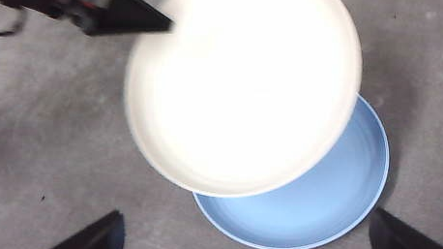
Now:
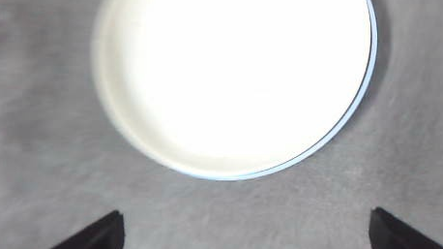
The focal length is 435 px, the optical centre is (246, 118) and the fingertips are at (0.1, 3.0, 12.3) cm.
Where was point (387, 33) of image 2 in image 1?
[396, 162]
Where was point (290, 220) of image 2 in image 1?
out of view
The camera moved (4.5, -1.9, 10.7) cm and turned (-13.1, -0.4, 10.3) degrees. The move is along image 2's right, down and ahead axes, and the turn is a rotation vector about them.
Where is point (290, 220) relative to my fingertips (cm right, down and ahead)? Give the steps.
In image 1: out of view, so can't triangulate
Depth ≈ 30.1 cm
Right of the camera = (x − centre x) × depth / focal length = (290 − 246) × 30.1 / 435 = 3.0 cm
Down from the camera = (y − centre y) × depth / focal length = (220 − 118) × 30.1 / 435 = 7.1 cm
From the fingertips = (right, down, depth) − fingertips = (3.0, 7.1, 30.1) − (0.1, 3.0, 12.3) = (2.9, 4.1, 17.8) cm
Would closing now pinch that exact spot? no
